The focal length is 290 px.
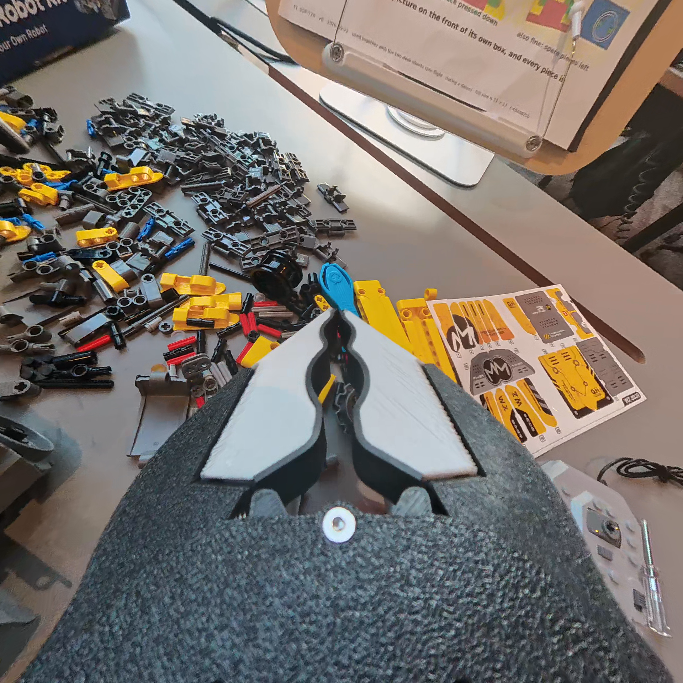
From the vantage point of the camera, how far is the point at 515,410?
21.4 centimetres

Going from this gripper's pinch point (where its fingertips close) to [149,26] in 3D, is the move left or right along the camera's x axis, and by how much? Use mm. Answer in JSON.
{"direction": "left", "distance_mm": 220}

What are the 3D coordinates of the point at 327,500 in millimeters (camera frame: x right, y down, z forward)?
(-8, 88, 160)

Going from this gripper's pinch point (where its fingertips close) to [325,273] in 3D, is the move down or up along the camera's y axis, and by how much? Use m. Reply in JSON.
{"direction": "up", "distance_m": 0.039}

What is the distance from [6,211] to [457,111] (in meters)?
0.346

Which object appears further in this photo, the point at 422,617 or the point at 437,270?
the point at 437,270

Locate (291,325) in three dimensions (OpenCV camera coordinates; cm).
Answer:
(-3.5, -1.1, 19.7)

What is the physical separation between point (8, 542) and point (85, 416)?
0.055 m

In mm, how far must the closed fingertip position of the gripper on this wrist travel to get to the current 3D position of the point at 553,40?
306

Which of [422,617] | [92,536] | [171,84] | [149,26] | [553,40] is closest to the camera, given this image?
[422,617]

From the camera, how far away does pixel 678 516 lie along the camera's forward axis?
0.685ft

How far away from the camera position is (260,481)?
63 millimetres

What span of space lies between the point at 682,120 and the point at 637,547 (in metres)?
1.591

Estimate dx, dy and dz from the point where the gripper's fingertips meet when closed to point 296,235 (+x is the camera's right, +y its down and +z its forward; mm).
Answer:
(-33, -66, 64)

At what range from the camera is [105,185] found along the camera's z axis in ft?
0.697

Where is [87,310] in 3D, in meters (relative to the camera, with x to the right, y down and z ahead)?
(-0.153, -0.019, 0.173)

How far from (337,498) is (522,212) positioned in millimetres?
378

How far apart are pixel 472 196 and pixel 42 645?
0.455 metres

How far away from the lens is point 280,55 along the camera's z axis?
1.196ft

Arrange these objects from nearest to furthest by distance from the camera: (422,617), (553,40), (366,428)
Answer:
(422,617) < (366,428) < (553,40)

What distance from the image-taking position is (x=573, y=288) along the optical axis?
30.4 centimetres

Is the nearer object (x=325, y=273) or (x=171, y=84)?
(x=325, y=273)

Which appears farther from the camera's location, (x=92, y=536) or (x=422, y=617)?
(x=92, y=536)

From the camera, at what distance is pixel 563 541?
0.053 m

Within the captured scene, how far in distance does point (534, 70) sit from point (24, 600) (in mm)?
466

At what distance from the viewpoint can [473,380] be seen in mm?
206

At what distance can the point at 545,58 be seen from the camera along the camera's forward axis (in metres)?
0.242
